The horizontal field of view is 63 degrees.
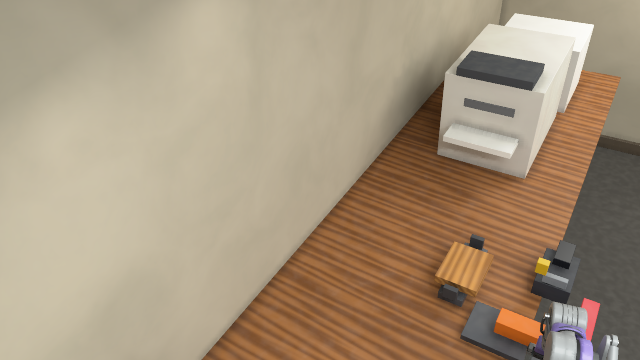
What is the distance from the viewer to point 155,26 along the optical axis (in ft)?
3.855

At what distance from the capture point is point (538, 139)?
2.383 m

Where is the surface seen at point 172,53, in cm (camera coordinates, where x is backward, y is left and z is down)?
(-124.1, 35.0, -30.0)

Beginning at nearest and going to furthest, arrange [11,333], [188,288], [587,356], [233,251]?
[587,356], [11,333], [188,288], [233,251]

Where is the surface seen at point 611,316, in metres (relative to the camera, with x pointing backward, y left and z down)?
(-2.806, -1.563, 0.732)

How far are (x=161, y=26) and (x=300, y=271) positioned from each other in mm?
1123

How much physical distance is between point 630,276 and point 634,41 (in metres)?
1.590

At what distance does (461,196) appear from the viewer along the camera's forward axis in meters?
2.306

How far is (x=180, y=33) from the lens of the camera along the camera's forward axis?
1245mm

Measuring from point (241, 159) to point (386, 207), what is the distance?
87.6 cm

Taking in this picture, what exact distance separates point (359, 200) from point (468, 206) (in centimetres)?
47.0

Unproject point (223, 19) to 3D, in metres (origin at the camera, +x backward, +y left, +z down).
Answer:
(-1.357, 0.250, -0.416)

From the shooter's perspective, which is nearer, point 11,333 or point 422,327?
point 11,333

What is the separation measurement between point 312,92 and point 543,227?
1097mm

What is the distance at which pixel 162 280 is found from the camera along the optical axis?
1452 millimetres

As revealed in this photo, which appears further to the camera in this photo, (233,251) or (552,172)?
(552,172)

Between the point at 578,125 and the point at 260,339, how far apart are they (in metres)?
1.956

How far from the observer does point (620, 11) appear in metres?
3.440

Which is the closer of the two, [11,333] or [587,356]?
[587,356]

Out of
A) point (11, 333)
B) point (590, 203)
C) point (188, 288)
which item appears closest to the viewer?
point (11, 333)

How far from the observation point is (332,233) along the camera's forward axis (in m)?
2.171

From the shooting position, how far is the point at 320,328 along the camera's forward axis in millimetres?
1809

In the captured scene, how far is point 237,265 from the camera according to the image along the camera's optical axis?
1763 millimetres
